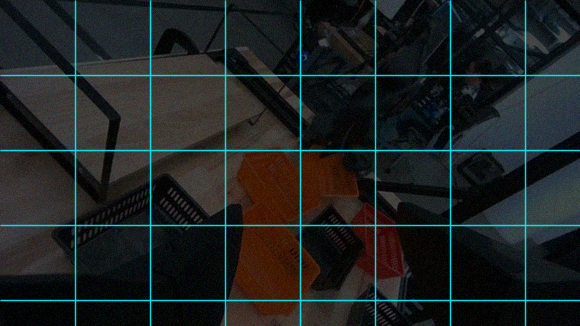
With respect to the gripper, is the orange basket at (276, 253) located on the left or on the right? Left.
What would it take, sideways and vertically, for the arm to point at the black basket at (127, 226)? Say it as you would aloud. Left nine inches, down six inches.
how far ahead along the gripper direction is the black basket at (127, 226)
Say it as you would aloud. Ten inches.
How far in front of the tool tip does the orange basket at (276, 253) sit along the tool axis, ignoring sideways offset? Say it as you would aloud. Thirteen inches.
